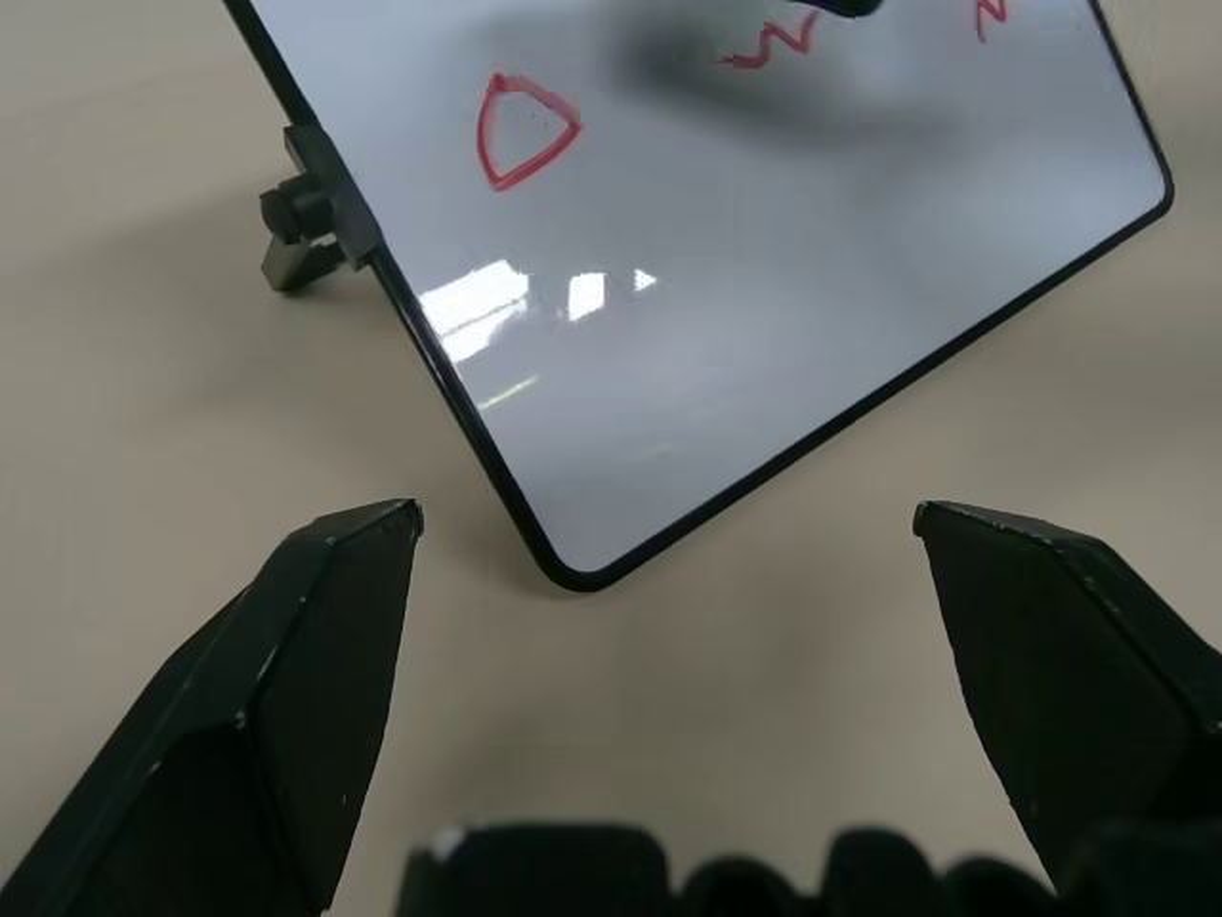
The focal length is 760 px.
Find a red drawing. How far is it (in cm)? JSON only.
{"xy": [503, 85], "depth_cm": 18.5}
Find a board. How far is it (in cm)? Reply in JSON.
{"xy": [684, 230], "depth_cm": 20.0}
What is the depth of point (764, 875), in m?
0.056
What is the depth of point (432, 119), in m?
0.178
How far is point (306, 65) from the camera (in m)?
0.168
